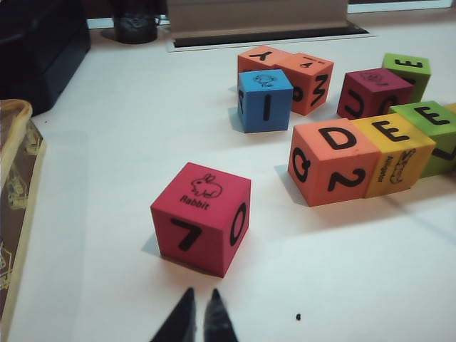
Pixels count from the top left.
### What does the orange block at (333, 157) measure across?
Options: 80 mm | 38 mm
80 mm

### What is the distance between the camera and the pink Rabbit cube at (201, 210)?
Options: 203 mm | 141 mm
203 mm

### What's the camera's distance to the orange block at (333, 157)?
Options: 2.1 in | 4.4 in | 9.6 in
9.6 in

